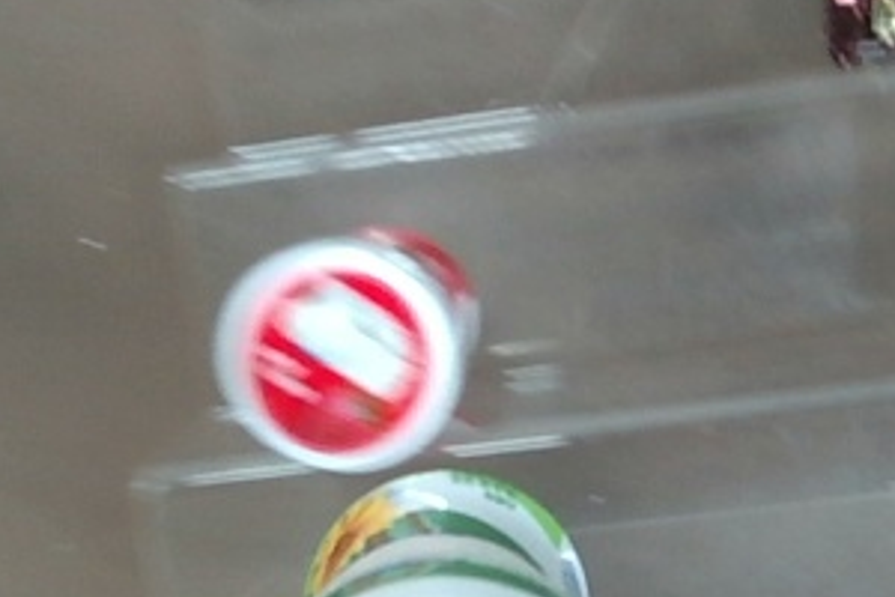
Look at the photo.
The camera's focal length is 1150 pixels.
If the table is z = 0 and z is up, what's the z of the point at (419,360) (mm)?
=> Its height is 172 mm.
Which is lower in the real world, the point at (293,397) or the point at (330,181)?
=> The point at (330,181) is lower.
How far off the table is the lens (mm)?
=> It's 440 mm up.
